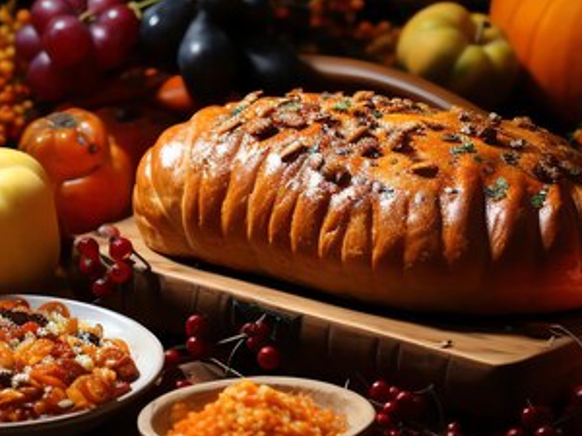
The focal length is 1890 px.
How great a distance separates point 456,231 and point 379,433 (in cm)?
23

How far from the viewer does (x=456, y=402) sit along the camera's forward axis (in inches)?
76.8

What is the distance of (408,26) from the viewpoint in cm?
286

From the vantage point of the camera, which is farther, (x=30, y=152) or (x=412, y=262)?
(x=30, y=152)

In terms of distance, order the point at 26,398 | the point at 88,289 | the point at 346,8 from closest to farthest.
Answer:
the point at 26,398
the point at 88,289
the point at 346,8

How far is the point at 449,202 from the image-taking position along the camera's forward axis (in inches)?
80.0

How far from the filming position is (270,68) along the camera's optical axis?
2581 millimetres

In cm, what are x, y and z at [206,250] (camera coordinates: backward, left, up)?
(-219, 10, -4)

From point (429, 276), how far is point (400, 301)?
0.06 metres

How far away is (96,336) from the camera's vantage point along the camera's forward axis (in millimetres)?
2052

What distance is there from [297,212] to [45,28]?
69 centimetres

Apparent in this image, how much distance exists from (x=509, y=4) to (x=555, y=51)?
0.13 metres

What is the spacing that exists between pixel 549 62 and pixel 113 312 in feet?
3.37

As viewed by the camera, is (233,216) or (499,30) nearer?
(233,216)

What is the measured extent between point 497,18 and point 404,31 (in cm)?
21

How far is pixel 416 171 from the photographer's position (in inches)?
81.4

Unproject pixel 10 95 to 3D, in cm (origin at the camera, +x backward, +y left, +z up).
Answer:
(-264, 40, 17)

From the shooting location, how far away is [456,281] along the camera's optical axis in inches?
79.0

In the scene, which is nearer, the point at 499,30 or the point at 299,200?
the point at 299,200

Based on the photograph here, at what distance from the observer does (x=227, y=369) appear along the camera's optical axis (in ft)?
6.66

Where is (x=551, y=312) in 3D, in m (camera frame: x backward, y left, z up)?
(-2.05, -0.28, -0.10)

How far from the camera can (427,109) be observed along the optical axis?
229 cm

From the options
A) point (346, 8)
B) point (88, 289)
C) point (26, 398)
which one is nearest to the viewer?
point (26, 398)
